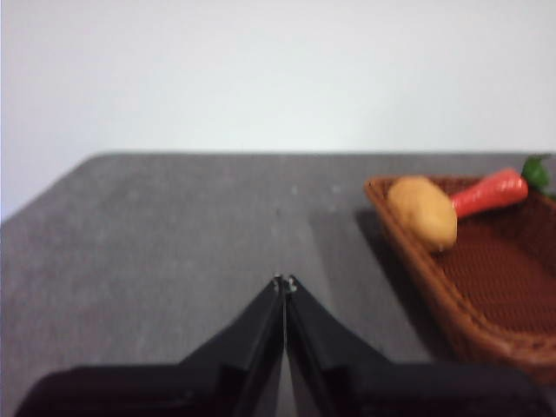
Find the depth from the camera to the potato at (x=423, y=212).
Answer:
15.3 inches.
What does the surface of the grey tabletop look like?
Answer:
It looks mostly plain, with a faint, fine mottling.
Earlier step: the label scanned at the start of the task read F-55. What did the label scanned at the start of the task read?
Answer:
The label read F-55.
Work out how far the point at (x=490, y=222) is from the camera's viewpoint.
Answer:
18.7 inches.
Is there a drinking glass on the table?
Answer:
No, there is no drinking glass in view.
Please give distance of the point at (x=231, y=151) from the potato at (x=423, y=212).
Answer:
17.6 inches.
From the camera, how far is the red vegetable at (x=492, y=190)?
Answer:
17.4 inches.
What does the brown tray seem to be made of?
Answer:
It seems to be made of wood.
